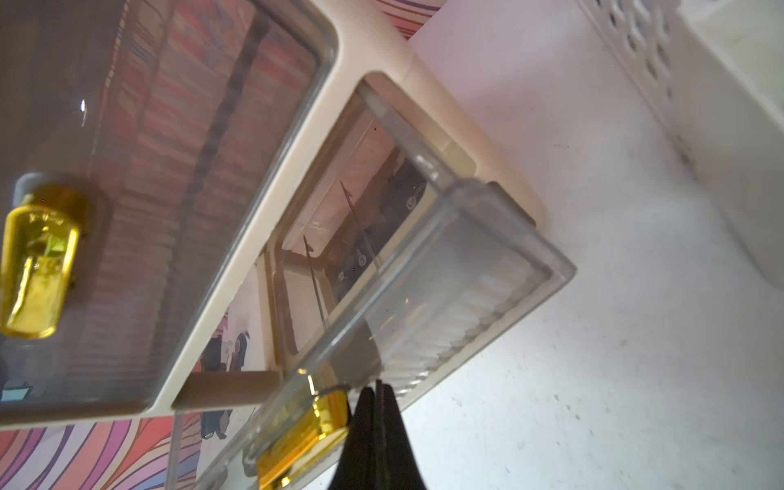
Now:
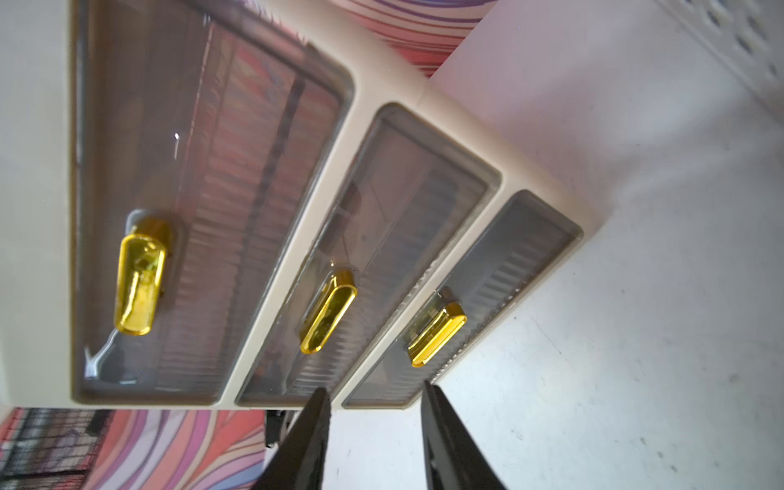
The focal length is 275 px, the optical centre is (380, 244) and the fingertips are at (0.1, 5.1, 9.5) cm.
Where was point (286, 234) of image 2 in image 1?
[245, 213]
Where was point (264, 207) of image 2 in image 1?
[209, 177]
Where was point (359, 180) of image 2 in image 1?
[332, 158]
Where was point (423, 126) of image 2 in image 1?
[407, 103]
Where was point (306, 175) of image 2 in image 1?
[271, 145]
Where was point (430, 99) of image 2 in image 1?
[415, 74]
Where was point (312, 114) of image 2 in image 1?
[280, 70]
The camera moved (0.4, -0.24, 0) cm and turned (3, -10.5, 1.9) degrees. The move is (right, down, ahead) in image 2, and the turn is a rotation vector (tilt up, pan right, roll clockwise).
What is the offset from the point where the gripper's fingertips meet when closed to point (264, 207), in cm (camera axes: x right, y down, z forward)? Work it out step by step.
Same point in image 1: (209, 177)
Lens distortion: small
With the camera's turn undone = (209, 177) rotated by (-3, 10.5, -1.9) degrees = (272, 202)
Shift in x = 272 − 264 = 8 px, too small to triangulate
Estimated depth ≈ 10.7 cm
Right of the camera = (x − centre x) × depth / focal length = (264 − 380) × 10.7 / 275 = -4.5 cm
Down from the camera = (y − centre y) × depth / focal length = (207 − 244) × 10.7 / 275 = -1.4 cm
Offset = (right, down, depth) − fingertips = (-4.5, -1.4, 10.7) − (0.1, 5.1, 9.5) = (-4.6, -6.5, 1.2) cm
Between the fingers? no
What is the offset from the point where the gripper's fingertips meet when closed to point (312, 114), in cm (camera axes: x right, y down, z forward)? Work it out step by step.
Same point in image 1: (280, 70)
Lens distortion: small, but non-square pixels can throw off triangulation
Estimated depth ≈ 9.2 cm
Right of the camera ≈ -2.3 cm
Down from the camera ≈ -4.1 cm
Offset = (right, down, depth) − fingertips = (-2.3, -4.1, 9.2) − (0.1, 5.1, 9.5) = (-2.4, -9.2, -0.3) cm
Between the fingers? no
